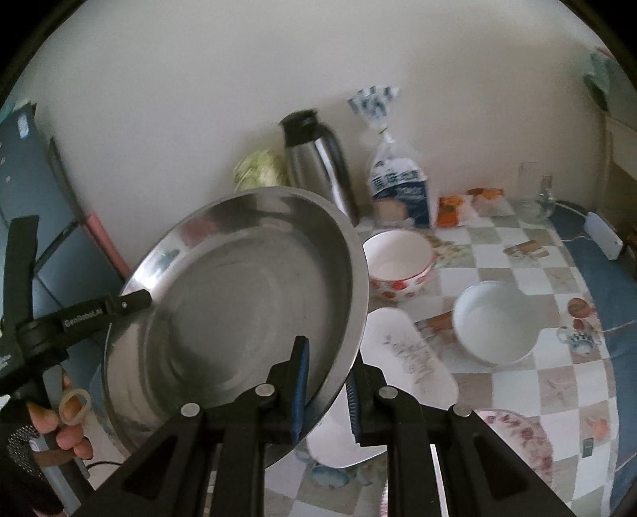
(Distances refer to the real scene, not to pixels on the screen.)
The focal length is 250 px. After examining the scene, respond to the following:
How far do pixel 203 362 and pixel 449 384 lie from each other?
23.5cm

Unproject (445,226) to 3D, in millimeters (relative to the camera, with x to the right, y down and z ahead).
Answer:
(251, -110, 447)

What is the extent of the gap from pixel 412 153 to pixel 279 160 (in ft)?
0.940

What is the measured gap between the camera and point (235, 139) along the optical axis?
0.552 meters

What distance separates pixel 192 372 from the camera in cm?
16.0

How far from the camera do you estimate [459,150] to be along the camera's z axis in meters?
0.425

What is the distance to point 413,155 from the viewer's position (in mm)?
393

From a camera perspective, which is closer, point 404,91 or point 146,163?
point 404,91

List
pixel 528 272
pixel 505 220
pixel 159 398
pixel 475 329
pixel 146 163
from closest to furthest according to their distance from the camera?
1. pixel 159 398
2. pixel 475 329
3. pixel 528 272
4. pixel 505 220
5. pixel 146 163

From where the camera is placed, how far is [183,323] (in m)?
0.185

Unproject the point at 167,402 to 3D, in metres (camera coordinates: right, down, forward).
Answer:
(-0.123, 0.097, 0.147)

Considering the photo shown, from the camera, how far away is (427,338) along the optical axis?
0.297m

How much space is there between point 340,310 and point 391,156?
37.8cm

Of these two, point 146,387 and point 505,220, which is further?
point 505,220

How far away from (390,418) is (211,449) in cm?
6.1

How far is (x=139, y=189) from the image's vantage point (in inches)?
30.03

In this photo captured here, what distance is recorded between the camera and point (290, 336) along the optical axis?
15.2cm
